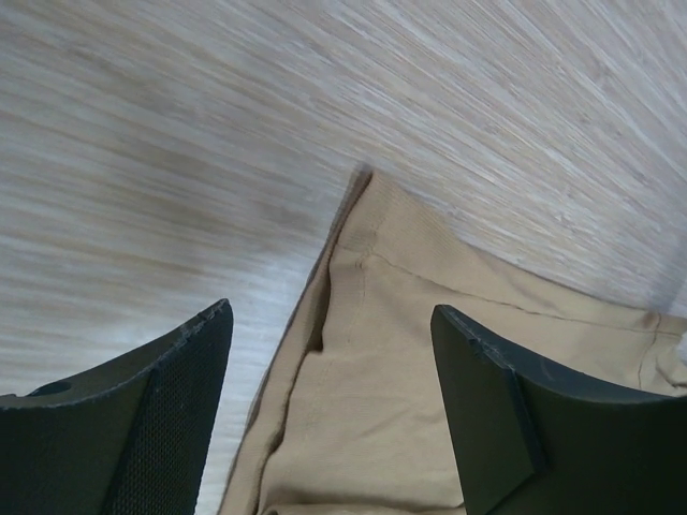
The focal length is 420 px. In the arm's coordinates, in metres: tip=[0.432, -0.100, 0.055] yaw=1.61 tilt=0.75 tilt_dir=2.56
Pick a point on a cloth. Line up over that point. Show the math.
Cloth: pixel (347, 437)
Where the gripper would land: (291, 278)
Offset right in the picture: about 0.030 m
Offset up in the picture: about -0.097 m
Picture right, in the arm's axes = (cos(yaw), sin(yaw)) = (cos(1.61), sin(1.61)) = (-0.039, 0.999)
Picture up, in the arm's axes = (-sin(yaw), cos(yaw)) = (-0.999, -0.039)
Move = offset right * picture right + offset up * picture up = 0.030 * (-0.039, 0.999) + (-0.097) * (-0.999, -0.039) = (0.096, 0.034) m
Goal = tip + move = (0.432, -0.100) + (0.096, 0.034) = (0.528, -0.066) m
Distance to move = sqrt(0.096^2 + 0.034^2) = 0.102 m
Lined up before moving (within 0.02 m)? 0.102 >= 0.02, so no
